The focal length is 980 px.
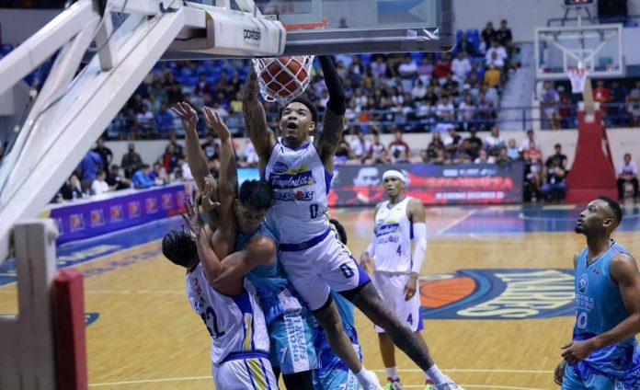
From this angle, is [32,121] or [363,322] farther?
[363,322]

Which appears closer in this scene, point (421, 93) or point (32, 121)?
point (32, 121)

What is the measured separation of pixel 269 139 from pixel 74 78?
258cm

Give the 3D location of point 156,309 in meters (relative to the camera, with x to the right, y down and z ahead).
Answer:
(-2.09, 1.46, 12.48)

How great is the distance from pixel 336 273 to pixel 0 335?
3317 millimetres

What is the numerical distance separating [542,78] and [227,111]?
8677mm

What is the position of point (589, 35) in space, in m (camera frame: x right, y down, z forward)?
(6.51, -3.85, 23.56)

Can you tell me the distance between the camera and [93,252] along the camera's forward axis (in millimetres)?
17281

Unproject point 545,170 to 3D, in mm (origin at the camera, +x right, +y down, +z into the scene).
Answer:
(5353, -578, 23156)

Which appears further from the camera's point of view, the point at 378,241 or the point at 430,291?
the point at 430,291

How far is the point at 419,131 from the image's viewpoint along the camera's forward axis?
26.1m

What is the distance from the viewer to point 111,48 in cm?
362

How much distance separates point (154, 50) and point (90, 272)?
12017 millimetres

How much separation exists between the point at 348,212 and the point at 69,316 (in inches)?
773

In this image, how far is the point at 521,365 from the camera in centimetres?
924

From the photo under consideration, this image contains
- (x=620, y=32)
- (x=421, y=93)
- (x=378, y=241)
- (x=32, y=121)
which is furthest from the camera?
(x=421, y=93)

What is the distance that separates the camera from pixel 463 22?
1166 inches

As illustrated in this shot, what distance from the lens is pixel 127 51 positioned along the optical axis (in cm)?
376

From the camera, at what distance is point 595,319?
19.0 feet

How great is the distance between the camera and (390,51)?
5.23 meters

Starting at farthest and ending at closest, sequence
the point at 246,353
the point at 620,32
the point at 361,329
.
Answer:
the point at 620,32 → the point at 361,329 → the point at 246,353

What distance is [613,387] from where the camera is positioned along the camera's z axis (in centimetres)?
570

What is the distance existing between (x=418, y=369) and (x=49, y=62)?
6.60 meters
